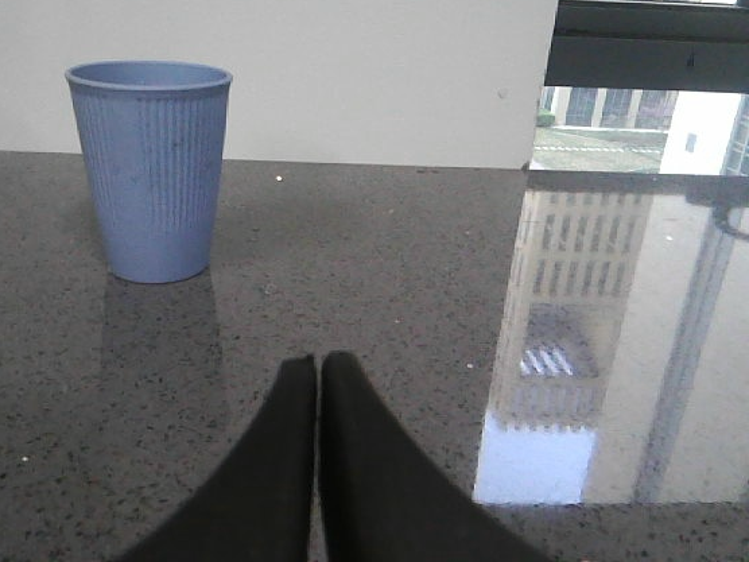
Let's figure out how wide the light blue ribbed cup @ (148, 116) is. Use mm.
about 66 mm
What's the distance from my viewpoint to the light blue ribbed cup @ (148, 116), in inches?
about 12.0 in
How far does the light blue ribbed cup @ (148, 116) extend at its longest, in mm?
about 123 mm
